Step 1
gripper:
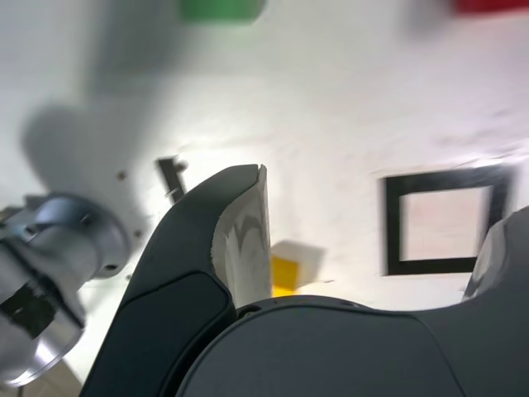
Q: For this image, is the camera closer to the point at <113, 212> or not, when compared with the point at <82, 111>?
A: No
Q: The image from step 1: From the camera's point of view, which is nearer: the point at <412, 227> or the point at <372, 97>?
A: point at <372, 97>
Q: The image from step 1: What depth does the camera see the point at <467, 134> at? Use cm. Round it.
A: 23
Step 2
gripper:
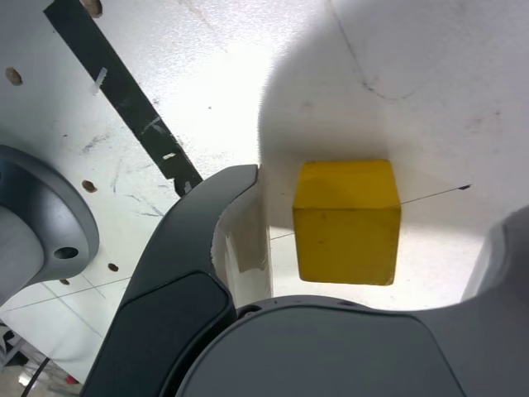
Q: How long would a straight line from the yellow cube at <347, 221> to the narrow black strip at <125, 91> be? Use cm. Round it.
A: 12
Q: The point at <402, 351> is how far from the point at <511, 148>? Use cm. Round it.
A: 12
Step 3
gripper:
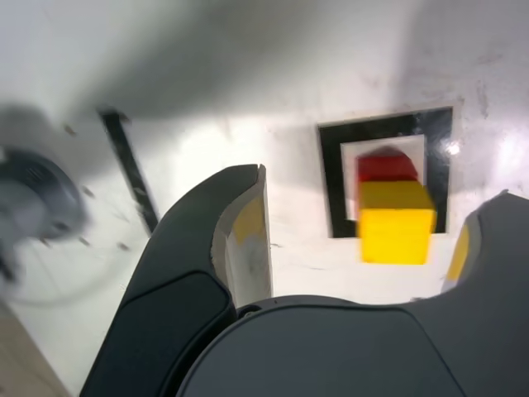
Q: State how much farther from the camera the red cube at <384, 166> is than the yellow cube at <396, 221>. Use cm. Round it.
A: 5
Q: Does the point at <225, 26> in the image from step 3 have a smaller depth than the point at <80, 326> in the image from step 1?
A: Yes
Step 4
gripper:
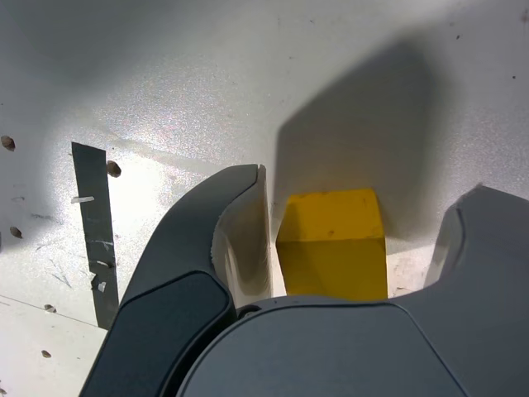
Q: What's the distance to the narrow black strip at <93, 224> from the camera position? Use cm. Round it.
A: 19
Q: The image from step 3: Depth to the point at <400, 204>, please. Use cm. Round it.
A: 19
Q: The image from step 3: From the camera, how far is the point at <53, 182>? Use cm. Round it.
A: 33
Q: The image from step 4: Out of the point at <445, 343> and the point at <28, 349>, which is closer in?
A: point at <445, 343>
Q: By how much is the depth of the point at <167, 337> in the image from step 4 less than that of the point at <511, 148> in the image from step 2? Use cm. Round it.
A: 7
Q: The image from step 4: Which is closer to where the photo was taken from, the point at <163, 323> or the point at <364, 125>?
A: point at <163, 323>
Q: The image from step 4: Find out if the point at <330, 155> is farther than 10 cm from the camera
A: Yes
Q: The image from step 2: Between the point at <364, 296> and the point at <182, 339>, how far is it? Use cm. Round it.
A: 16
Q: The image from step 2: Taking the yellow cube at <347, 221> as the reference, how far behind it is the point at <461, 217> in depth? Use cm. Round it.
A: 3
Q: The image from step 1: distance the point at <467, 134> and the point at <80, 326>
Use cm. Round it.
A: 37
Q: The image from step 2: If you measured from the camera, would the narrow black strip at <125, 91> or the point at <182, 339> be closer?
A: point at <182, 339>
